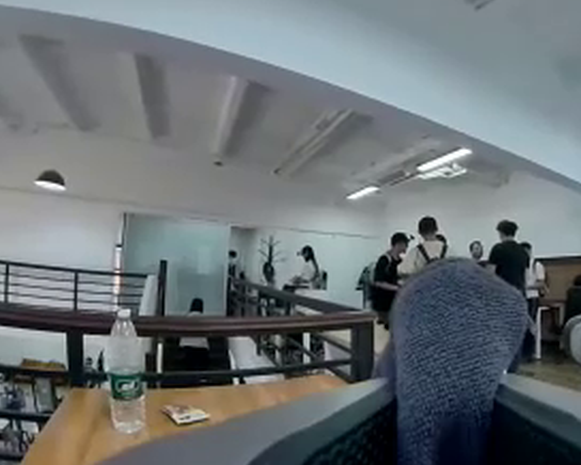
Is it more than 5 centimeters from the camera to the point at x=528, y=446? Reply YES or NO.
YES

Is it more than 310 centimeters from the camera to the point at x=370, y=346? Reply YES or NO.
NO

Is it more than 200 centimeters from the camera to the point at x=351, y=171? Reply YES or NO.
YES

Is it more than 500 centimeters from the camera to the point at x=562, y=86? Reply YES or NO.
NO

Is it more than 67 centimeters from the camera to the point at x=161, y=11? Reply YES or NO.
YES

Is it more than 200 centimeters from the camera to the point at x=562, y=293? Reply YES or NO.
YES

